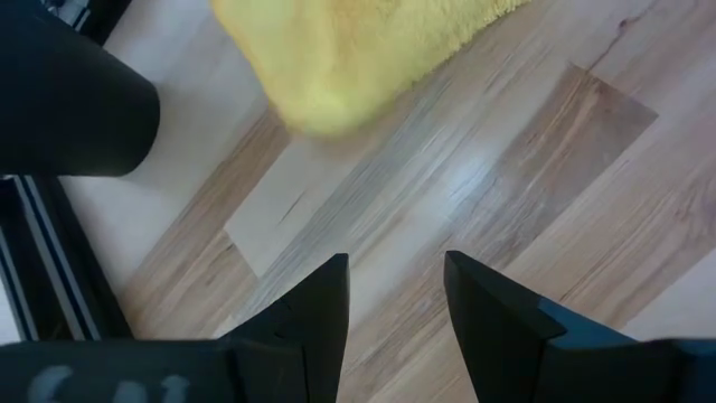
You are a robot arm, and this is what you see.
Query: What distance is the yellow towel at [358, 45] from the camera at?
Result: 7.1 in.
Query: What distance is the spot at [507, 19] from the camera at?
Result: 6.7 in.
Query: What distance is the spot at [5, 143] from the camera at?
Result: 7.5 in.
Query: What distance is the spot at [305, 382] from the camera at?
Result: 2.3 in.
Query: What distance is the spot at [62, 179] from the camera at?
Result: 12.3 in.
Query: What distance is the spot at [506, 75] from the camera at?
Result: 6.6 in.
